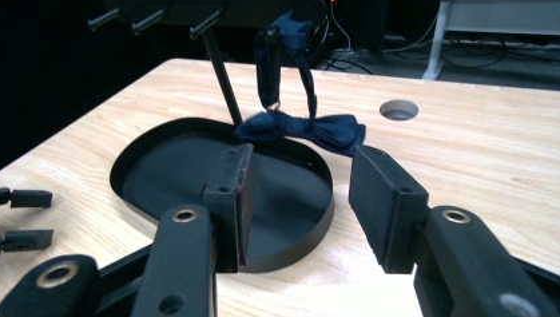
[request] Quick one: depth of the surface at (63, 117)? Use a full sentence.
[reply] Measured from the camera, the surface at (63, 117) is 1.052 m away.
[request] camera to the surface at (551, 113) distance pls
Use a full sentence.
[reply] From where the picture was taken, the surface at (551, 113) is about 0.338 m away.
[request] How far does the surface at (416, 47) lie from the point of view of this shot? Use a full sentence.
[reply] The camera's distance to the surface at (416, 47) comes out to 1.801 m.
